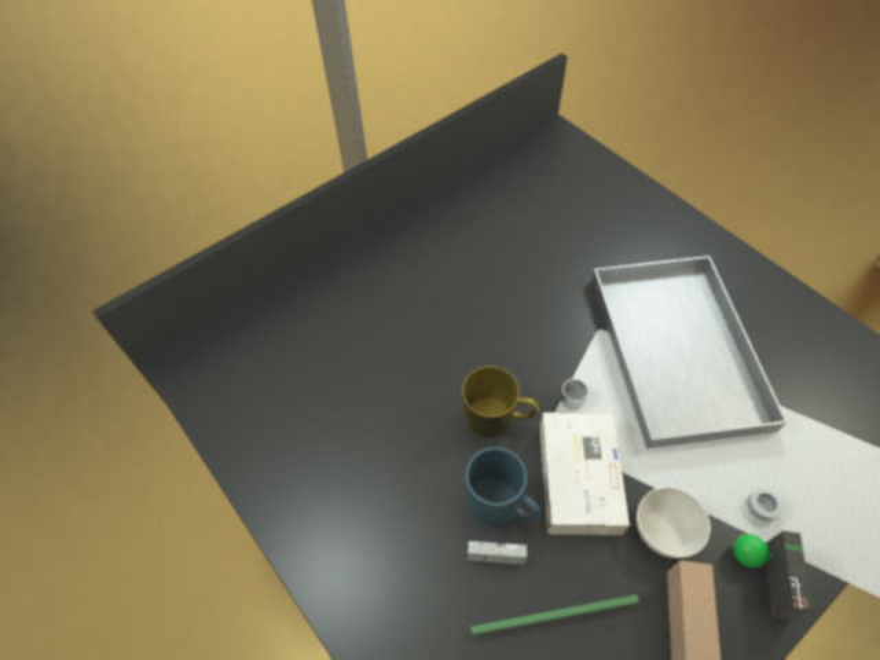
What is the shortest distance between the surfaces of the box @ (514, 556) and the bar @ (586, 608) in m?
0.077

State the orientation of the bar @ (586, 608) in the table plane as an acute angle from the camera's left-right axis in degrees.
10

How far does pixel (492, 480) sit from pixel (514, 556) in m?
0.143

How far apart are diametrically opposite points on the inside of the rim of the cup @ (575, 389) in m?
0.042

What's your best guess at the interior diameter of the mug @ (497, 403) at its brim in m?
0.092

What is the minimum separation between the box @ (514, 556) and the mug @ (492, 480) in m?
0.037

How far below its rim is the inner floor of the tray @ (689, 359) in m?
0.035

